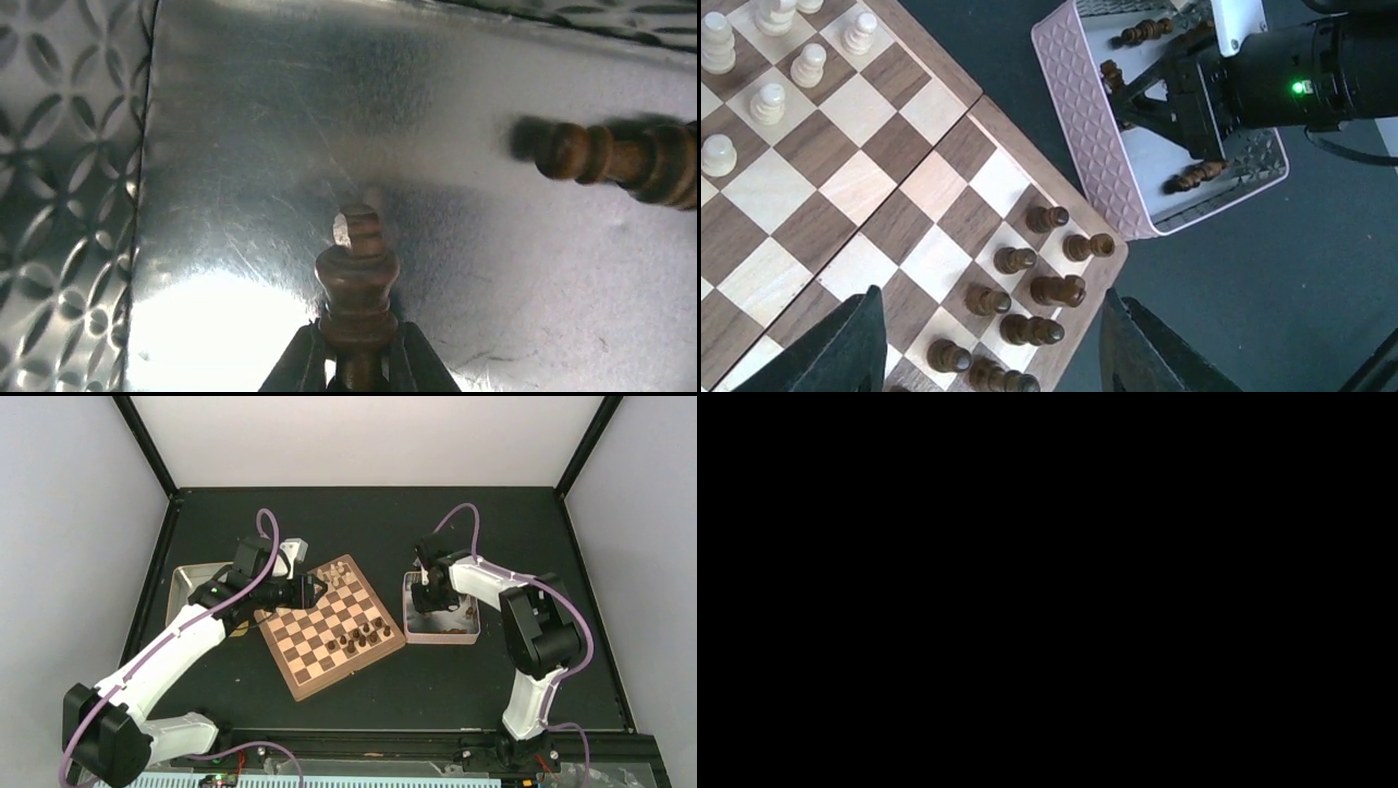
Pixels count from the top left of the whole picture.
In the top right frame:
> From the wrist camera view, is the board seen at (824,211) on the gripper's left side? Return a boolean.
true
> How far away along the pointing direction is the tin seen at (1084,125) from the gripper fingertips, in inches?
Looks like 9.6 inches.
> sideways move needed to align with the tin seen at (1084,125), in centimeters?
From here, 5.9 centimeters right.
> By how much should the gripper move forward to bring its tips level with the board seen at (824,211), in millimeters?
Roughly 135 millimeters.
